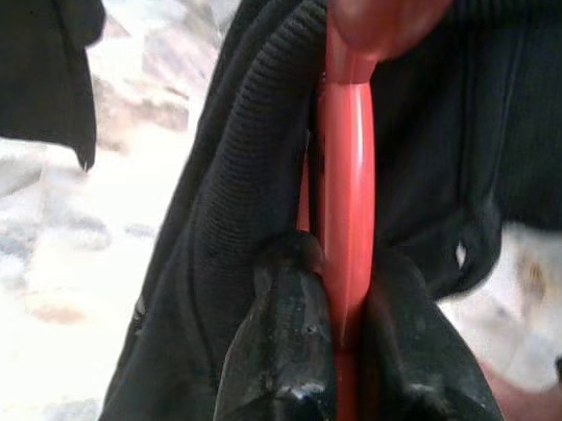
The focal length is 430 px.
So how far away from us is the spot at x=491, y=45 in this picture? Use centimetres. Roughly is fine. 8 centimetres
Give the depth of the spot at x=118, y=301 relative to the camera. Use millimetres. 828 millimetres
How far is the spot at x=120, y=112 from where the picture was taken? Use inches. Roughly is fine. 44 inches
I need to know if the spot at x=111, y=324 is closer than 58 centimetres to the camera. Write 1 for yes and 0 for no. 0
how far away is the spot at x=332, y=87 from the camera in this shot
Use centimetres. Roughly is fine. 7 centimetres
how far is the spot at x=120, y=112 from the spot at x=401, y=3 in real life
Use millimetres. 1172 millimetres
